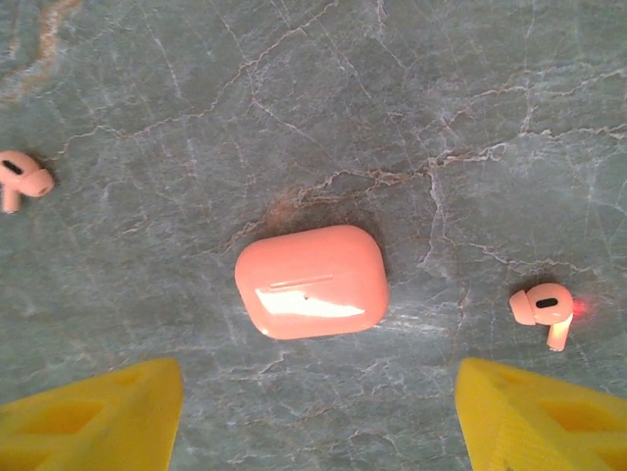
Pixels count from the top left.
How far must the fingertips go to be at the salmon-pink case located at (x=312, y=284), in centimeters? No need to be exact.
=> 6
